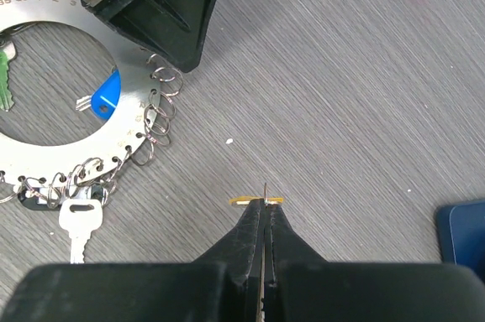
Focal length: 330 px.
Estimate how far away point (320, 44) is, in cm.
29.9
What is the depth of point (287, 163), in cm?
27.0
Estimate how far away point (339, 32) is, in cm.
30.8
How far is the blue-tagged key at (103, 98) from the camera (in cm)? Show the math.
Actual size: about 1.8 cm
Edges: (97, 90), (113, 111)
Apparent size = sqrt((113 - 97)^2 + (111 - 90)^2) = 26 px
Distance from the camera = focal length * actual size / apparent size = 330 * 1.8 / 26 = 22.8 cm
